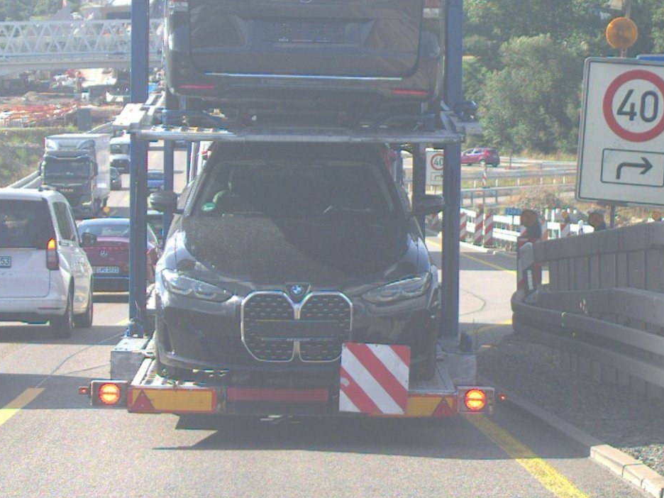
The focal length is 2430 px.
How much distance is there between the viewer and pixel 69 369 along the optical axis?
77.4 ft

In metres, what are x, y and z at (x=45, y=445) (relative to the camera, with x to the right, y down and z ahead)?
(-1.84, 1.25, 15.53)

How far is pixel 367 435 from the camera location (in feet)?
53.4

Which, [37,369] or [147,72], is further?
[37,369]

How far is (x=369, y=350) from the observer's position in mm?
14705

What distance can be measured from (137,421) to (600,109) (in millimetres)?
10840

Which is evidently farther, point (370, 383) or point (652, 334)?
point (652, 334)

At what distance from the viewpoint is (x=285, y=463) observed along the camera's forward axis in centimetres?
1473

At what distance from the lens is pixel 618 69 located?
89.3 feet

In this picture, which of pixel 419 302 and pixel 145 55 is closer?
pixel 419 302

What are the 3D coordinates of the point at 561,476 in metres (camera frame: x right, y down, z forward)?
(1.30, 1.28, 13.83)

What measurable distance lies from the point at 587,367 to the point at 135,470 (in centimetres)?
879

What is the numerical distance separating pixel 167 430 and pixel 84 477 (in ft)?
10.1

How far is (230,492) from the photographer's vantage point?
1295 centimetres

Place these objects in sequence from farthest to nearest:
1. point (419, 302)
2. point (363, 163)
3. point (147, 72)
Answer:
point (147, 72) → point (363, 163) → point (419, 302)

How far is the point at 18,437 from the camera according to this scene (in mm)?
16034

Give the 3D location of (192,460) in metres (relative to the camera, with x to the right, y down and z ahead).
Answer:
(-0.85, 1.28, 14.79)

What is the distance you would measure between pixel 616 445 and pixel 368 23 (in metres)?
3.08

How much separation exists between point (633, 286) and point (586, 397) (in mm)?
1278

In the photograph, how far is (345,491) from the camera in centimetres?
1296

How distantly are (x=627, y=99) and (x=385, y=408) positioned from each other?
12980 mm

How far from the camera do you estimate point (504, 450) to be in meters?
15.4

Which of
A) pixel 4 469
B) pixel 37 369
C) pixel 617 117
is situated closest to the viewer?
pixel 4 469
